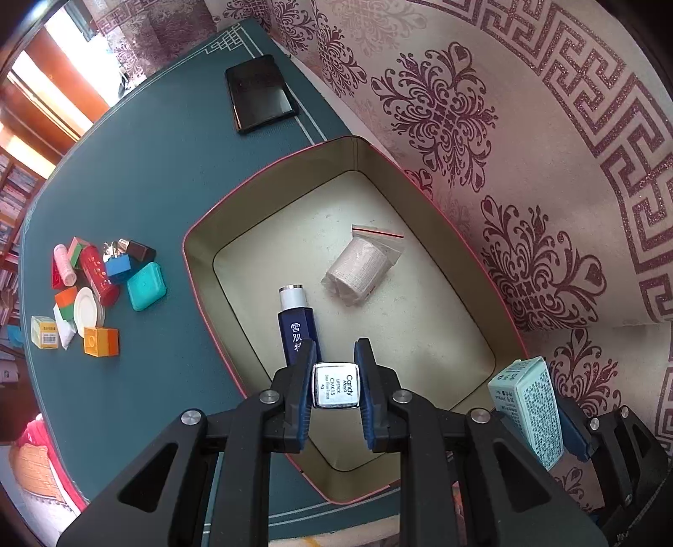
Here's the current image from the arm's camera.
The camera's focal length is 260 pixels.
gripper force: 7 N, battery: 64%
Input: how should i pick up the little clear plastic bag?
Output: pinch it gently so it doesn't tear
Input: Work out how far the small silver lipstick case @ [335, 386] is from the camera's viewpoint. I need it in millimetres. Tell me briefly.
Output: Its depth is about 91 mm.
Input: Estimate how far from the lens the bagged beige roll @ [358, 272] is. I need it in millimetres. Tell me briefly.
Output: I'd estimate 163 mm.
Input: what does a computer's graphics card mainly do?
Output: renders images for the display
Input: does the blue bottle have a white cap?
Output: yep, its cap is white.
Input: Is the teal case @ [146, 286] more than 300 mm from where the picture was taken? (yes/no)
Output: no
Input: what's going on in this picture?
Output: a black gripper is holding a small box over an open container on a dark teal table, with colourful little items off to the left and patterned fabric to the right.
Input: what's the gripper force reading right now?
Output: 7 N
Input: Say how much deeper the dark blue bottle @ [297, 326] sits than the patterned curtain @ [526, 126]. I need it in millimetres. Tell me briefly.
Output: Estimated 96 mm.
